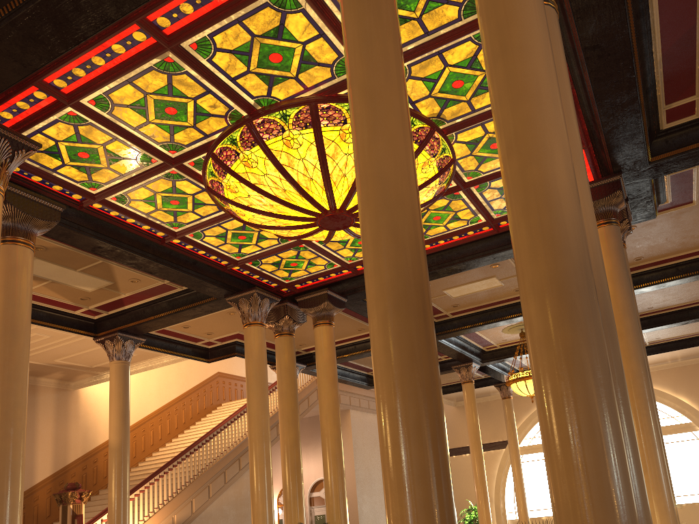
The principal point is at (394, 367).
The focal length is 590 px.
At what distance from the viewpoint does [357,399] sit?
21751 mm

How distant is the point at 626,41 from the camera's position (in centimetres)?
512

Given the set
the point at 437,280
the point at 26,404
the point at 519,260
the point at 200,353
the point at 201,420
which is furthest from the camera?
the point at 201,420

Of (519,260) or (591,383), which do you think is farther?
(519,260)

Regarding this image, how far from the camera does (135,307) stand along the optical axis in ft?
34.8

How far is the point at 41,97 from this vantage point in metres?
5.39

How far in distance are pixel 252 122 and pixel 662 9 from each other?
3879 millimetres

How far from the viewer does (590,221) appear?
358 centimetres

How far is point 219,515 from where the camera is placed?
14477 millimetres

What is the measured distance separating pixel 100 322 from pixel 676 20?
10.1 m

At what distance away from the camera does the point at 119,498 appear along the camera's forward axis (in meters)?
10.5

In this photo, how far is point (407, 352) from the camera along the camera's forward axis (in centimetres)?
298

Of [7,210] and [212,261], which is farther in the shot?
[212,261]

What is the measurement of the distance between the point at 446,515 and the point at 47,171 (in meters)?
6.16

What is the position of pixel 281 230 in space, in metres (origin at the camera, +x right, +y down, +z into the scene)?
(-1.47, -1.73, 7.48)

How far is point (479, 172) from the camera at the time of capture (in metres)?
7.48

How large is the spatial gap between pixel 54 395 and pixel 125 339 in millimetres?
5731

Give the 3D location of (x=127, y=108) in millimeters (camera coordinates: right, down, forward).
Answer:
(-2596, -2467, 5652)

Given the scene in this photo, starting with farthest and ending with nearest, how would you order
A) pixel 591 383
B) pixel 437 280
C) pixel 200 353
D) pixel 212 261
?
pixel 200 353 > pixel 437 280 > pixel 212 261 > pixel 591 383

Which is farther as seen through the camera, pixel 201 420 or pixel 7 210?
pixel 201 420

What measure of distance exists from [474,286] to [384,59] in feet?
27.4

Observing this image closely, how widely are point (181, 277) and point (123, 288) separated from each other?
5.21ft

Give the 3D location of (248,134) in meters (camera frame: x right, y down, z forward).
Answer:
(-1.53, -2.35, 5.98)
